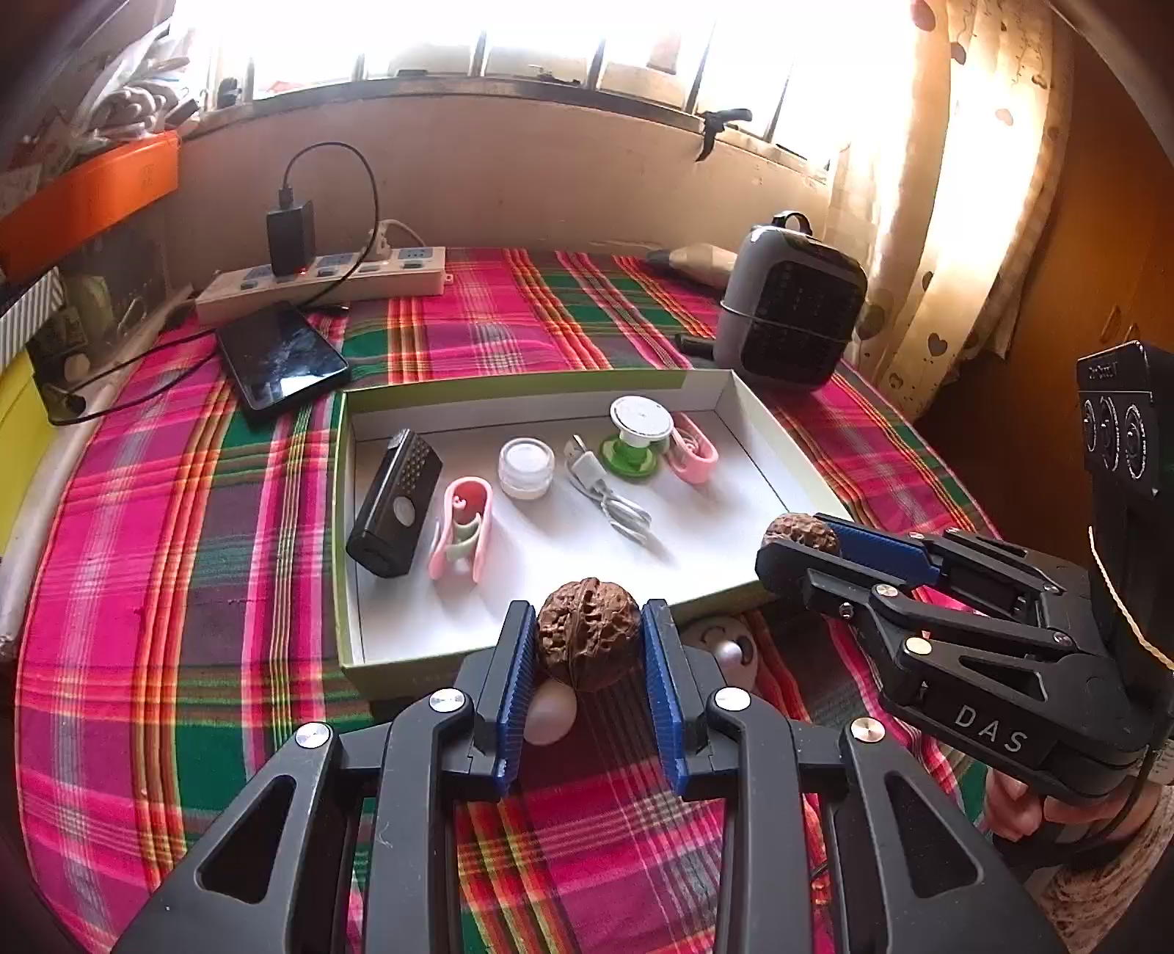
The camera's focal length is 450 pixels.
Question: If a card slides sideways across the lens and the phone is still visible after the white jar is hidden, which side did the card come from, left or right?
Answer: right

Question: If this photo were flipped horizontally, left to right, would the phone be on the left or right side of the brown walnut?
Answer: right

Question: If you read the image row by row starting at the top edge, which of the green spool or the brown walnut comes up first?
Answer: the green spool

